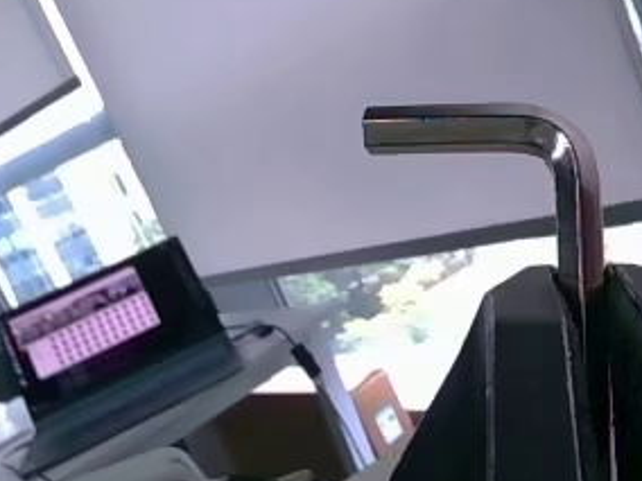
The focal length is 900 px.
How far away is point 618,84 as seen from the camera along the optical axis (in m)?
0.97

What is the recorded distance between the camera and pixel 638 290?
0.08 metres

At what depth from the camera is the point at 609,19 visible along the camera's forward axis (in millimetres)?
942

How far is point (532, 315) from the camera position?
0.258 ft

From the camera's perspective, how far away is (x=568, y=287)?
89mm

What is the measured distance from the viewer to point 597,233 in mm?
92

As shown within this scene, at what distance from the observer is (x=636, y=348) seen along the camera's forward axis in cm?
7.5

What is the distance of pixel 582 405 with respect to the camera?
6.9 cm
